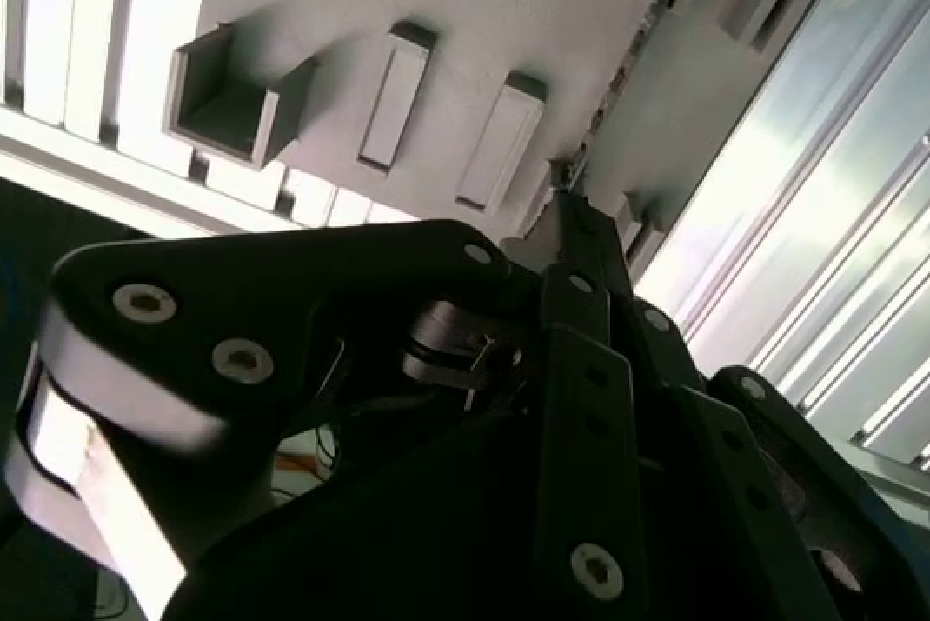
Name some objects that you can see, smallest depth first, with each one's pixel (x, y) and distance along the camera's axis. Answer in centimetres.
1. gray rectangular block: [402, 68], 25.9 cm
2. gray slotted holder: [207, 108], 26.3 cm
3. gray rectangular block: [515, 117], 26.7 cm

